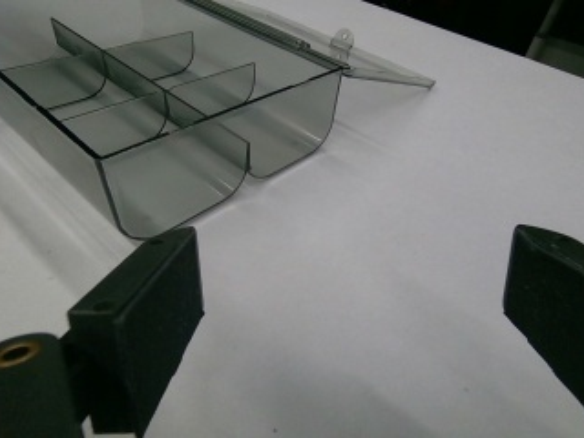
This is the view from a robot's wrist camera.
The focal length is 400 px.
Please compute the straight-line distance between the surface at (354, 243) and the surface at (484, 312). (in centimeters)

roughly 5.8 cm

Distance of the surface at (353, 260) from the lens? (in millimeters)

The depth is 162 mm.

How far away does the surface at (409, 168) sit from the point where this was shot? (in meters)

0.212 m or so.

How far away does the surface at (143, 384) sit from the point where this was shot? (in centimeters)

Roughly 6.5 cm.

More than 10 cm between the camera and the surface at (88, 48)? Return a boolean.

true

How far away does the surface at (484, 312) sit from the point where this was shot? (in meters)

Approximately 0.147 m.

